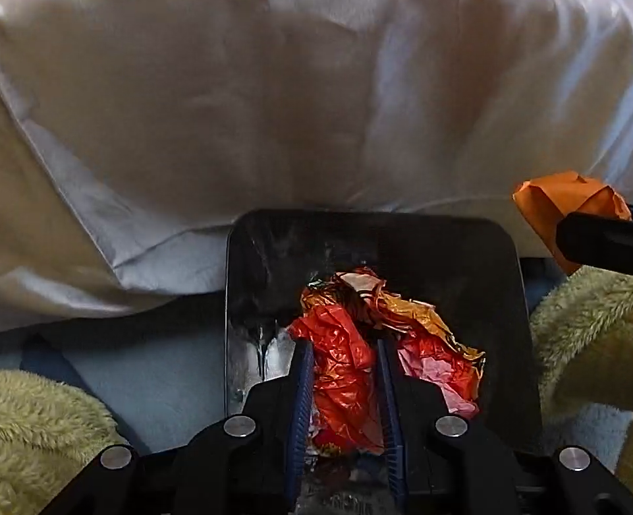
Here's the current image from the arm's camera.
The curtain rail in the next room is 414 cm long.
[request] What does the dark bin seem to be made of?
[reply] Black plastic
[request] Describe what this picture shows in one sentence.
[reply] A black gripper reaches into a dark bin holding crumpled red and gold wrappers, next to shiny draped fabric, with an orange crumpled item held at the right.
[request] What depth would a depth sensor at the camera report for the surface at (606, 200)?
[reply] 5.0 inches
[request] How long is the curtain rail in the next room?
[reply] 414 cm
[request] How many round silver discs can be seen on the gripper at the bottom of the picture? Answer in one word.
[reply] Four
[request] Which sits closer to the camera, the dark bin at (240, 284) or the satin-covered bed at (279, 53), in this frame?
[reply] The satin-covered bed
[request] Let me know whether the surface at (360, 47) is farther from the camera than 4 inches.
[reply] Yes
